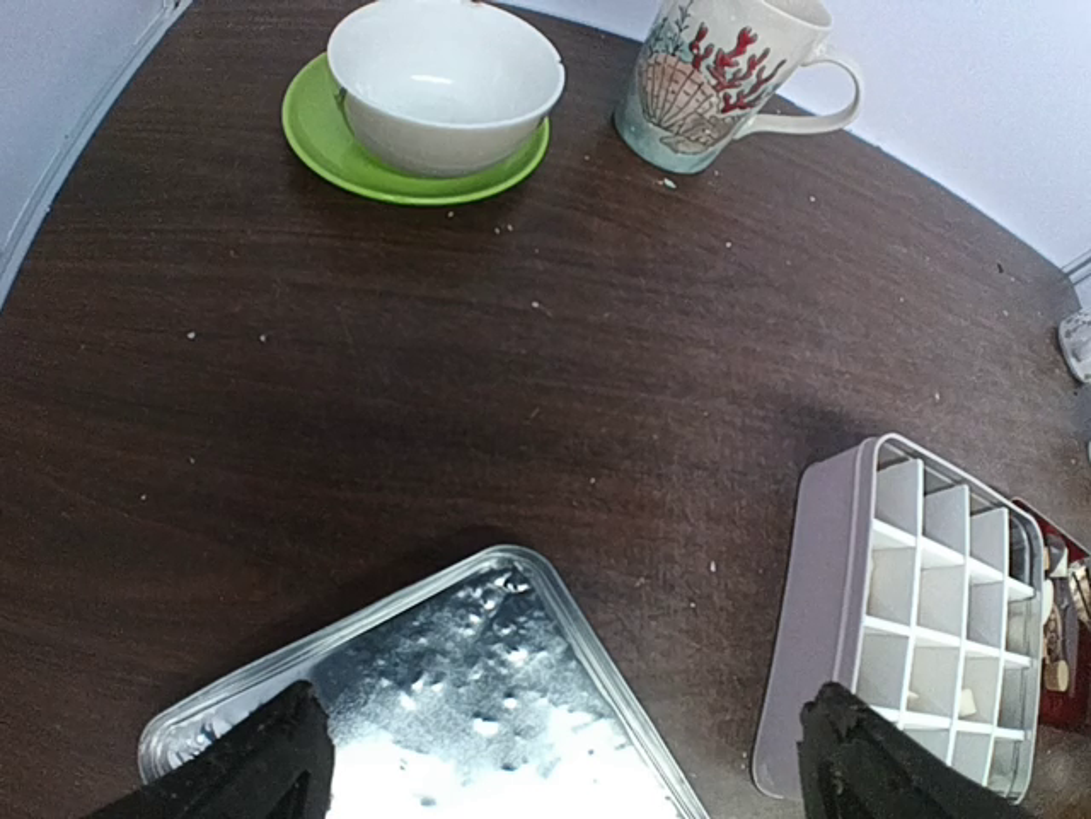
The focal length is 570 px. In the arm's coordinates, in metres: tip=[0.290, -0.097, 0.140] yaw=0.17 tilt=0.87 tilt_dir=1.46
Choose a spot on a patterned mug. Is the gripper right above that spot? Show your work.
Patterned mug: at (713, 60)
Going straight down, the gripper lands at: (462, 685)
Gap right in the image ≈ 0.094 m
Gap up in the image ≈ 0.296 m
Image right, in the arm's axes = (cos(yaw), sin(yaw)) = (cos(0.17), sin(0.17)) = (0.986, 0.169)
Image up, in the arm's axes = (-sin(yaw), cos(yaw)) = (-0.169, 0.986)
Move = gap right × image right + gap up × image up = 0.094 × (0.986, 0.169) + 0.296 × (-0.169, 0.986) = (0.043, 0.308) m
New position = tip + move = (0.290, -0.097) + (0.043, 0.308) = (0.333, 0.211) m
Distance to move = √(0.043² + 0.308²) = 0.311 m
Lined up (within 0.02 m)? 0.311 ≥ 0.02, so no
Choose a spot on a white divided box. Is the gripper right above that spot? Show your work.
White divided box: at (933, 558)
Going straight down, the gripper lands at: (462, 685)
Gap right in the image ≈ 0.234 m
Gap up in the image ≈ 0.049 m
Image right, in the arm's axes = (cos(yaw), sin(yaw)) = (cos(0.17), sin(0.17)) = (0.986, 0.169)
Image up, in the arm's axes = (-sin(yaw), cos(yaw)) = (-0.169, 0.986)
Move = gap right × image right + gap up × image up = 0.234 × (0.986, 0.169) + 0.049 × (-0.169, 0.986) = (0.222, 0.088) m
New position = tip + move = (0.290, -0.097) + (0.222, 0.088) = (0.512, -0.009) m
Distance to move = √(0.222² + 0.088²) = 0.239 m
Lined up (within 0.02 m)? 0.239 ≥ 0.02, so no
